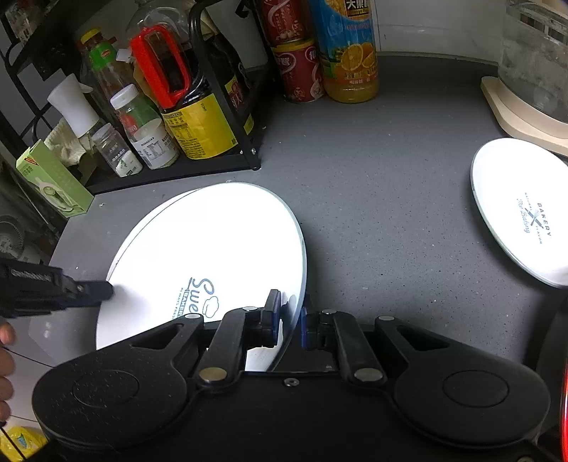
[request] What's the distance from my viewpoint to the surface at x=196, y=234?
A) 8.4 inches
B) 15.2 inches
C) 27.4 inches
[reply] A)
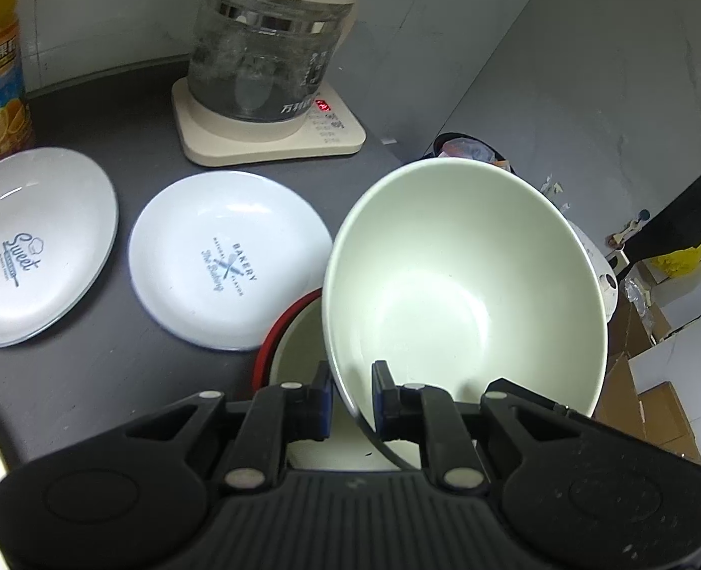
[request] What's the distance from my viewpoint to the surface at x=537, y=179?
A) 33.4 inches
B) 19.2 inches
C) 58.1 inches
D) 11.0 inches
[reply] A)
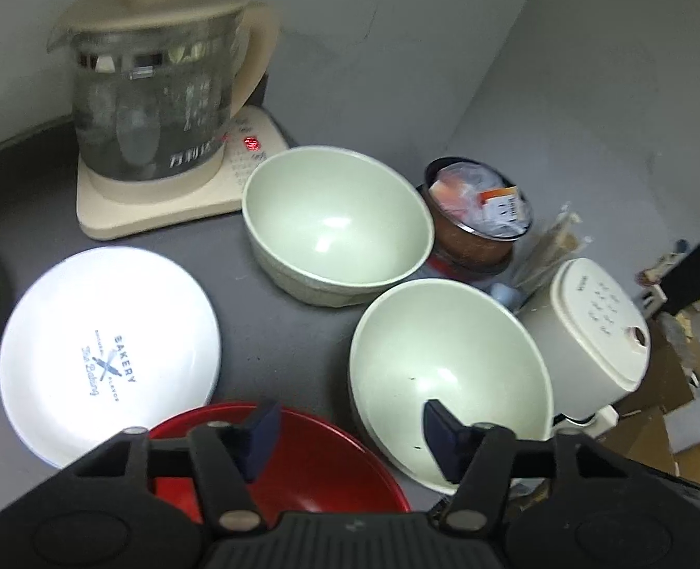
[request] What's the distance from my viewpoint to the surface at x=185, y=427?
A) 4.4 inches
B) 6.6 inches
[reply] B)
